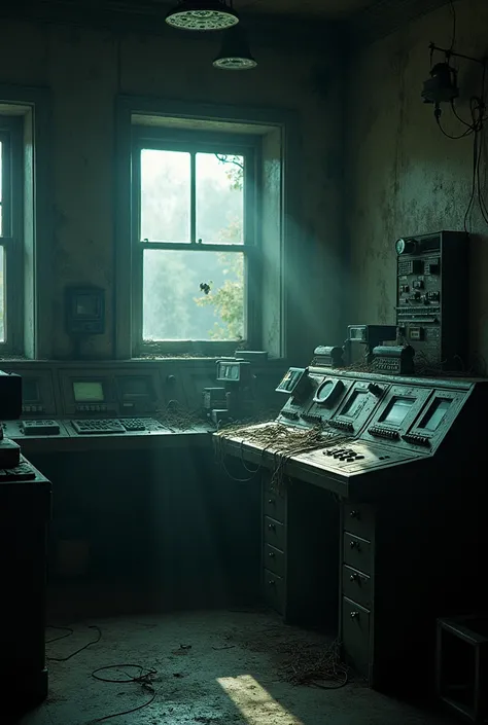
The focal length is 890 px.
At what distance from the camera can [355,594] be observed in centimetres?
412

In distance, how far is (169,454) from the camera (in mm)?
5848

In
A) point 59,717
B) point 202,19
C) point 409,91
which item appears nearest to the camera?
point 59,717

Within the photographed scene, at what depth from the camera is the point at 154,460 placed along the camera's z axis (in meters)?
5.96

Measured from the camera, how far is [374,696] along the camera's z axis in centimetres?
389

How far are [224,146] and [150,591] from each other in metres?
3.25

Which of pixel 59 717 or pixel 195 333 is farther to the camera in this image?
pixel 195 333

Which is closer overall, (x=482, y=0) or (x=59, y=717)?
(x=59, y=717)

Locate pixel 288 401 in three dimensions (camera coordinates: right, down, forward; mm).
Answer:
(286, 249, 5652)

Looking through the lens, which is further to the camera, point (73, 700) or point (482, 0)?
point (482, 0)

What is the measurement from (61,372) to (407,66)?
299cm

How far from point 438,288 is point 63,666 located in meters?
2.80

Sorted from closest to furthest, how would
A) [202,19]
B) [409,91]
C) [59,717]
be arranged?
[59,717] → [202,19] → [409,91]

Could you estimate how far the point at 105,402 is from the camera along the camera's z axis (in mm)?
5852

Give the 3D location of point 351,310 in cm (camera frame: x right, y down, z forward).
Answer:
(79, -38, 648)

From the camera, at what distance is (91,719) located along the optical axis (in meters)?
3.63

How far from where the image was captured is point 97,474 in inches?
233

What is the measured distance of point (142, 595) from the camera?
5387 millimetres

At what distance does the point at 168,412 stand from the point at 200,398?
293 mm

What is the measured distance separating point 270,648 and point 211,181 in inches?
136

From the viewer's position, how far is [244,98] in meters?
6.29

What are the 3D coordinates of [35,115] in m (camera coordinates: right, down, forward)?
(-1.36, -1.61, 5.77)

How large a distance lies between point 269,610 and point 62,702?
5.40 feet
